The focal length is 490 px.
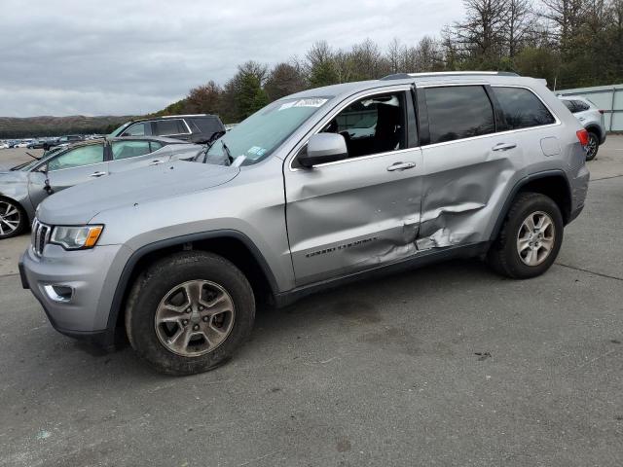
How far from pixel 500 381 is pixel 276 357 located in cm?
145

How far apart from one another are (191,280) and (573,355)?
2489 millimetres

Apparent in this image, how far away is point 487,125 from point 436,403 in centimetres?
244

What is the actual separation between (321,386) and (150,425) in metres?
1.00

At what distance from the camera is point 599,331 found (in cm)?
347

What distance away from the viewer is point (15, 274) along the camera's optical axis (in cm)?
594

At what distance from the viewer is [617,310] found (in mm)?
3768

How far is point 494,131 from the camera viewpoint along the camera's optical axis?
4.14 metres

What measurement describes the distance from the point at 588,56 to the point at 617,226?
88.8 feet

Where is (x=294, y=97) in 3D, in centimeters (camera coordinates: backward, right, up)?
(-422, -15, 117)

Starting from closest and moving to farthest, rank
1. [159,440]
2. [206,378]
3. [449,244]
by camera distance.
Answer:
[159,440] → [206,378] → [449,244]

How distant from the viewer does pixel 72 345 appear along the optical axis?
3811 millimetres

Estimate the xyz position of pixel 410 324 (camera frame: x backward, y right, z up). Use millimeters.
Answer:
(-3773, 759, -699)

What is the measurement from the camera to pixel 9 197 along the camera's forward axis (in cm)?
801

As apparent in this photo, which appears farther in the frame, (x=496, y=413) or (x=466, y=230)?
(x=466, y=230)

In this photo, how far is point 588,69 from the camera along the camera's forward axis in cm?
2855

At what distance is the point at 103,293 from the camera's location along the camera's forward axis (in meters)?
2.87

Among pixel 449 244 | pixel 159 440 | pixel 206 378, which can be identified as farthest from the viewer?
pixel 449 244

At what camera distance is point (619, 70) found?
88.2 feet

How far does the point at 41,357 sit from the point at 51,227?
46.4 inches

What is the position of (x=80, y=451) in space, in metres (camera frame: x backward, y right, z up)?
(-2.54, -1.20, -1.13)

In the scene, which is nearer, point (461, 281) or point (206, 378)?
point (206, 378)

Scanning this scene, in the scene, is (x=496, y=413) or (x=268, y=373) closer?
(x=496, y=413)
